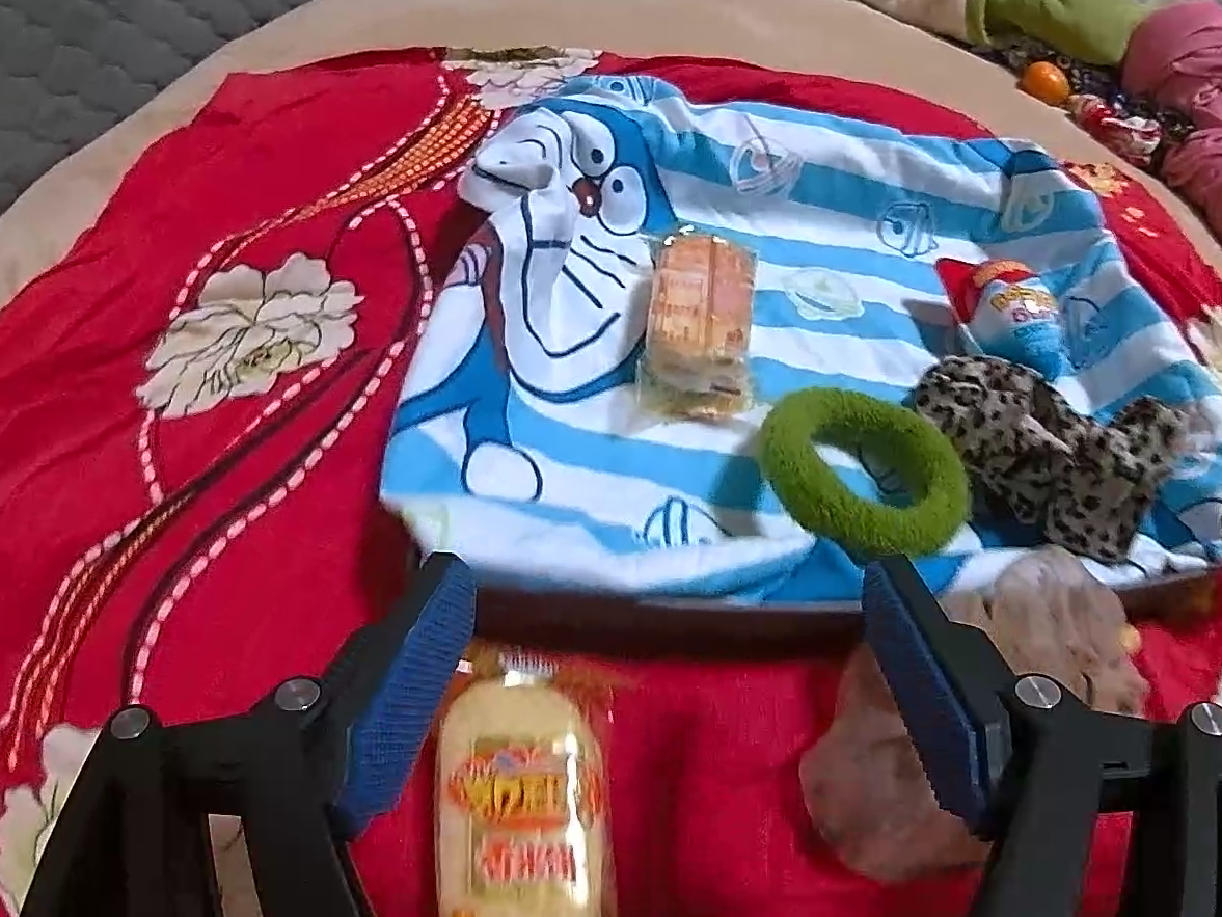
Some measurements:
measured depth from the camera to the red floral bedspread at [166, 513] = 6 inches.
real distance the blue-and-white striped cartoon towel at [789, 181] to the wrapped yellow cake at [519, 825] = 12 inches.
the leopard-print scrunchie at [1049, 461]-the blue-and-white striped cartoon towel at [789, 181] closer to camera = The leopard-print scrunchie.
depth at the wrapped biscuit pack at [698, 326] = 9 inches.
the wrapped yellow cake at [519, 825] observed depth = 5 inches.
